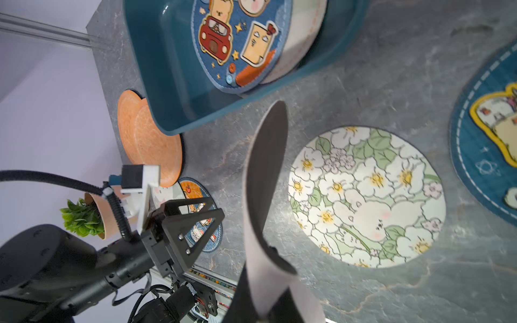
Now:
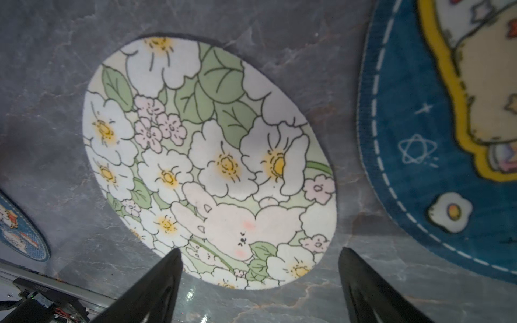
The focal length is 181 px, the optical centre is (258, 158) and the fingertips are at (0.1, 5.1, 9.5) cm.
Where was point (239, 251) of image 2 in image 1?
[376, 234]
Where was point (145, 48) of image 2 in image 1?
[343, 130]
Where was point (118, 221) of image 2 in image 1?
[289, 217]
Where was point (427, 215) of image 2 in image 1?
[504, 201]
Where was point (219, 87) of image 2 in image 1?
[378, 143]
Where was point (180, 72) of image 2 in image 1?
[358, 138]
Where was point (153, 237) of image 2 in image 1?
[313, 226]
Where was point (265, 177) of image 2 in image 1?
[399, 184]
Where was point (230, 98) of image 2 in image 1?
[382, 148]
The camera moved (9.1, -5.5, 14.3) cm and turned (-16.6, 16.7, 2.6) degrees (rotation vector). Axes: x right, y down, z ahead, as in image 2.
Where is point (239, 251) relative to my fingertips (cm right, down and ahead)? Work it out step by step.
In image 1: (376, 234)
Lens distortion: small
With the camera's turn undone = (376, 234) rotated by (16.6, -16.7, -2.6) degrees = (308, 169)
Parallax in y = 169 - 251 = -82 px
Pixels from centre = 169 - 158 = 11 px
Depth = (focal length * move down - pixels from centre * move ahead) / parallax = (181 * (-5.5) - 11 * 14.3) / (-82) = (-995.5 - 157.3) / (-82) = -1152.8 / (-82) = 14.1 cm
Right of the camera ~ -1.4 cm
Down from the camera ~ 6.7 cm
From the fingertips = (right, down, depth) - fingertips = (-1.4, 6.7, 14.1) - (0.1, 5.1, 9.5) = (-1.5, 1.6, 4.6) cm
Between the fingers? no
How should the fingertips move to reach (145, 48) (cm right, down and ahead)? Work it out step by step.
In image 1: (343, 130)
Lens distortion: small
With the camera's turn undone = (343, 130) rotated by (16.6, -16.7, -2.6) degrees = (287, 74)
Parallax in x = 287 - 145 = 142 px
Pixels from centre = 287 - 258 = 29 px
Depth = (focal length * move right - pixels from centre * move ahead) / parallax = (181 * 9.1 - 29 * 14.3) / 142 = (1647.1 - 414.7) / 142 = 1232.4 / 142 = 8.7 cm
Right of the camera ~ -5.5 cm
Down from the camera ~ -4.9 cm
From the fingertips = (right, down, depth) - fingertips = (-5.5, -4.9, 8.7) - (0.1, 5.1, 9.5) = (-5.6, -10.0, -0.8) cm
Between the fingers? no
